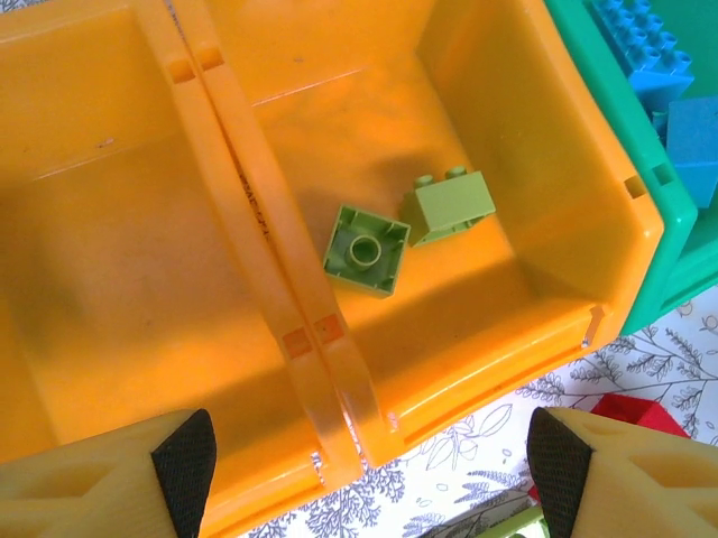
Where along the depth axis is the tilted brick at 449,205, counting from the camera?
18.3cm

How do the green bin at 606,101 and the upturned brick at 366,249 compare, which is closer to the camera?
The green bin

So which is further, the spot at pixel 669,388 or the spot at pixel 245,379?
The spot at pixel 669,388

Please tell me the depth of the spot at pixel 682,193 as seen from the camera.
14.5cm

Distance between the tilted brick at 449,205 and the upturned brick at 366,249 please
3.9cm

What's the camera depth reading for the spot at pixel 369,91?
22.1cm

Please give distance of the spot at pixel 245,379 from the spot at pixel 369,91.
15.2cm

